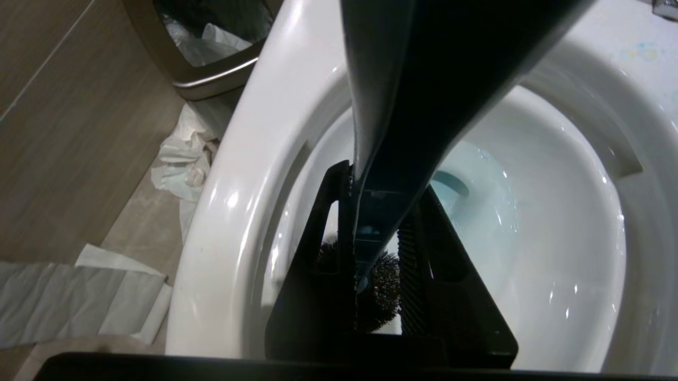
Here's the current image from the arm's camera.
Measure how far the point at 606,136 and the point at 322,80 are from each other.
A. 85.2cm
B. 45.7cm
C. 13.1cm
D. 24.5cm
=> D
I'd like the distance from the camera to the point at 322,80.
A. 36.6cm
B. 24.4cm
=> B
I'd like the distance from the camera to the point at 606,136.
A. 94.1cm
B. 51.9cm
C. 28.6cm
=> C
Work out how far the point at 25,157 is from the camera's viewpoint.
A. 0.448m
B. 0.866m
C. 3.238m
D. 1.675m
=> A
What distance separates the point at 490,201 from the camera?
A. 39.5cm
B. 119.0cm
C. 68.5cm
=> A
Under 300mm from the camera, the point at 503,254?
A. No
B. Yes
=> A
